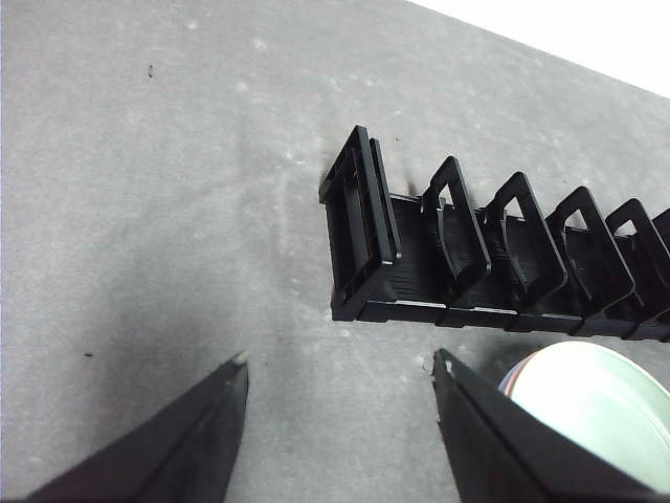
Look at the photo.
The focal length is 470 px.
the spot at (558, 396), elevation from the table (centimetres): 3
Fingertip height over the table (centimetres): 18
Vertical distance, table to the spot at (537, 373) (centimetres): 4
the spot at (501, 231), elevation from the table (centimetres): 3
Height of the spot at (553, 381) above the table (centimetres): 3
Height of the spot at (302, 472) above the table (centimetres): 0
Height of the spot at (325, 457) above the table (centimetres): 0
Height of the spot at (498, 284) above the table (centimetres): 2
